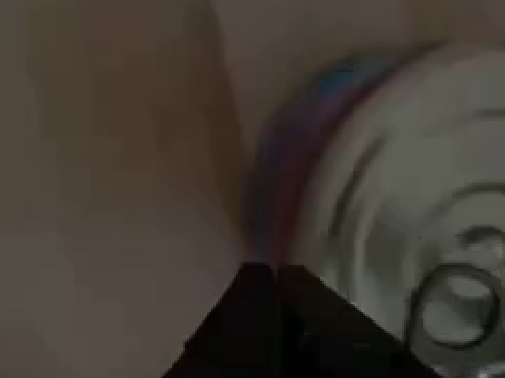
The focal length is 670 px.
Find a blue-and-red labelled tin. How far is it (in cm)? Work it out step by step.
Pixel: (337, 87)
Endpoints: (247, 235), (372, 52)
Size in the image = √((372 - 247)² + (235 - 52)²) = 222 px
Physical size ≈ 5.5 cm
Distance = focal length · physical size / size in the image = 670 · 5.5 / 222 = 16.6 cm
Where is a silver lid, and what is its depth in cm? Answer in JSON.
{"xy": [489, 229], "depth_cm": 15.4}
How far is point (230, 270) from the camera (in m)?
0.170
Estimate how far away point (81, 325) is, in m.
0.164
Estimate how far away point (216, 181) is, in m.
0.164
